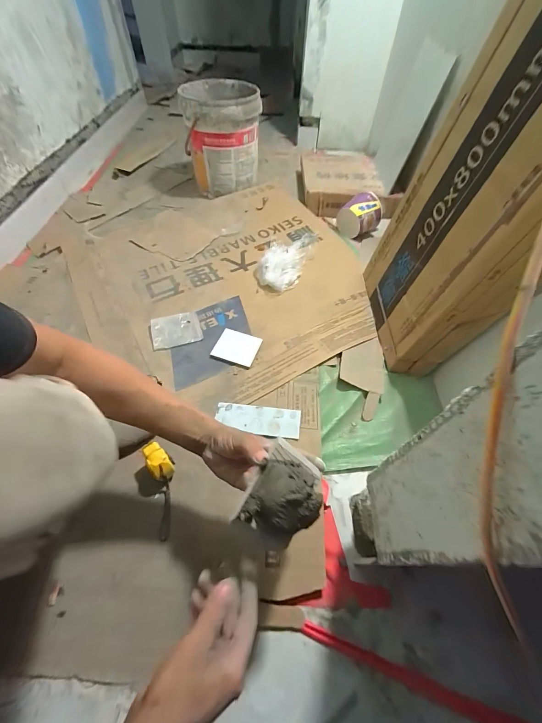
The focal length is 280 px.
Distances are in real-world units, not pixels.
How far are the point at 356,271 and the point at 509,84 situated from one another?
1.774 feet

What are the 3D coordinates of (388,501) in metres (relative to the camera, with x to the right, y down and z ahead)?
(0.161, 0.193, 0.390)

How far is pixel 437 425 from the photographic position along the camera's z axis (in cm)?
28.3

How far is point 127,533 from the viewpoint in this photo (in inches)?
20.91

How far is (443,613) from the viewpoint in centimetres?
46.2

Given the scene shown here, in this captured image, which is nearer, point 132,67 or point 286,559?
point 286,559

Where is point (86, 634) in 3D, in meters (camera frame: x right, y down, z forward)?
(-0.299, 0.443, 0.460)

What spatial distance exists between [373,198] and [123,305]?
0.98 metres

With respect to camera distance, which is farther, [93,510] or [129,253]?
[129,253]

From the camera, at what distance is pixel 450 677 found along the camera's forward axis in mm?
435

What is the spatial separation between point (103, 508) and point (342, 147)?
2274 mm

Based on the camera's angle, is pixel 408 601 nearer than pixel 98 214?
Yes

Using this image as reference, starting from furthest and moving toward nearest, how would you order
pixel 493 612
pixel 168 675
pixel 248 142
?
pixel 248 142
pixel 493 612
pixel 168 675

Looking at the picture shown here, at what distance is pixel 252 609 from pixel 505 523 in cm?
30.9

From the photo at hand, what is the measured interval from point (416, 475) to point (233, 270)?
33.51 inches

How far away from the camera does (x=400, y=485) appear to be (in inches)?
14.13

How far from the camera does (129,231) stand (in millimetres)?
1095

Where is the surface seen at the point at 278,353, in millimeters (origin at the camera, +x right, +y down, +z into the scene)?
(19, -22, 771)

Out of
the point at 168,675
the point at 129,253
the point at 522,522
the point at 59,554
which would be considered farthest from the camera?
the point at 129,253

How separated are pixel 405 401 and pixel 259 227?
0.88 meters

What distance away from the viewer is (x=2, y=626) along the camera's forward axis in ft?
1.44

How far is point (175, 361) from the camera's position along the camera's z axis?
2.494ft

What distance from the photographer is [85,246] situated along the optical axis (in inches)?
40.12
